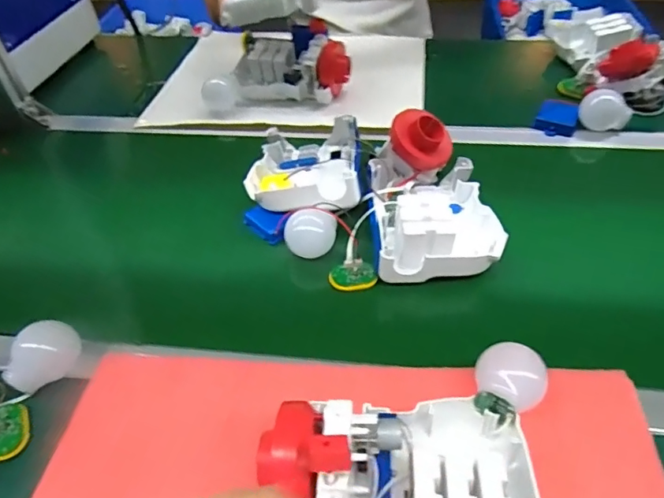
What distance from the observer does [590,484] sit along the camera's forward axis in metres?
0.408

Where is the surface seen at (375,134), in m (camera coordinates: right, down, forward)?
(0.065, -0.171, 0.751)

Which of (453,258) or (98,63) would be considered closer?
(453,258)

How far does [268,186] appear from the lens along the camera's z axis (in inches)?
24.62

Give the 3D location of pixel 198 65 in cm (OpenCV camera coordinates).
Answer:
(-24.0, -33.2, 91.5)

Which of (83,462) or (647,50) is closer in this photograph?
(83,462)

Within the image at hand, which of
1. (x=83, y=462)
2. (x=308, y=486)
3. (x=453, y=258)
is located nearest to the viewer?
(x=308, y=486)

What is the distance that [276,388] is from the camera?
51.5 cm

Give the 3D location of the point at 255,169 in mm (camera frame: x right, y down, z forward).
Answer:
(-100, -104, 665)

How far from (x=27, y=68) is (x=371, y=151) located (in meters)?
0.585

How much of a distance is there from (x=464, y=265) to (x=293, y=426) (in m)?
0.283

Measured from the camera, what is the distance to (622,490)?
1.313 ft

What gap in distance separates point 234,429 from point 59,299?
0.760 metres

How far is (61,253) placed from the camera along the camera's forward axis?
1.054 metres

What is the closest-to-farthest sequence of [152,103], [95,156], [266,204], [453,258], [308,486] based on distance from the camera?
1. [308,486]
2. [453,258]
3. [266,204]
4. [152,103]
5. [95,156]

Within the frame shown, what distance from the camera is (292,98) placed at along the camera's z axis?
0.830 m

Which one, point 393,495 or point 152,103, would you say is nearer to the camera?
point 393,495

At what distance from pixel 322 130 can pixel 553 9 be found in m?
1.133

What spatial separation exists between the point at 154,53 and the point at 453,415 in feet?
3.225

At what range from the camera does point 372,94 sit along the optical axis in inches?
34.13

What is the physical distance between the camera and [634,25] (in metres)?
0.836

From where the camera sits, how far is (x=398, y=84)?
88.6 centimetres

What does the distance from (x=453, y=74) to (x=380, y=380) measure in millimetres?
686
